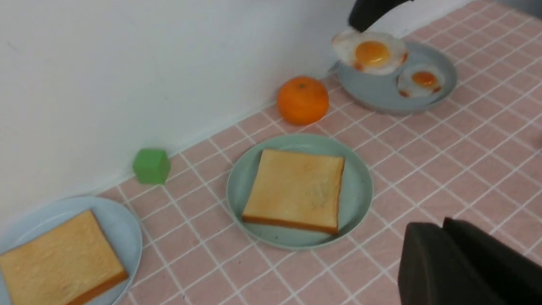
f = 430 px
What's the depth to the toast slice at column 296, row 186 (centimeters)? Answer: 54.9 centimeters.
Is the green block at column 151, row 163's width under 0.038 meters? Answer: no
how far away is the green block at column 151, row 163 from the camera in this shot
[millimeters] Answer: It's 586 millimeters away.
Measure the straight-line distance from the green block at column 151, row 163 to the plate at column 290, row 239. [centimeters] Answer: Estimated: 21.3 centimeters.
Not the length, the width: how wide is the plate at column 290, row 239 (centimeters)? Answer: My estimate is 19.0 centimeters.
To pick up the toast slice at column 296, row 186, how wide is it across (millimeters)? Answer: Best guess: 108 millimeters.
